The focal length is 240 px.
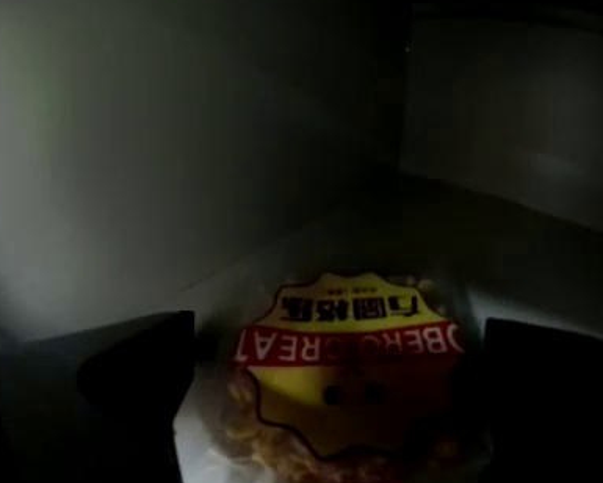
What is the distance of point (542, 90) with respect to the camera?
0.428ft

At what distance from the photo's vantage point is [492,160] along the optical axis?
20.3 cm

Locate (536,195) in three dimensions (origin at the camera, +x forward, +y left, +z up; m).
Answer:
(0.181, -0.253, 0.042)

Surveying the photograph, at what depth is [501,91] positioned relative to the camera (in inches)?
6.39

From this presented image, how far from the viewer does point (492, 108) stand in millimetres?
178

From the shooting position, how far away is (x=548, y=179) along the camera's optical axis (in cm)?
16.4

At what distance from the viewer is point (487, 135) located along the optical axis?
19.5 cm

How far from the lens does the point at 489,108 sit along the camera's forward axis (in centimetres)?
18.0

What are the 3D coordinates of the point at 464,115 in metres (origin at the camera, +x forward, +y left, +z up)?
(0.202, -0.180, 0.138)

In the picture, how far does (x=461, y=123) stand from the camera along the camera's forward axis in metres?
0.209

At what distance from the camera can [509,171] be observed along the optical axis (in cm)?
19.4

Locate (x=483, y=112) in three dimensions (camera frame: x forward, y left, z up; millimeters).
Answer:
(186, -195, 136)
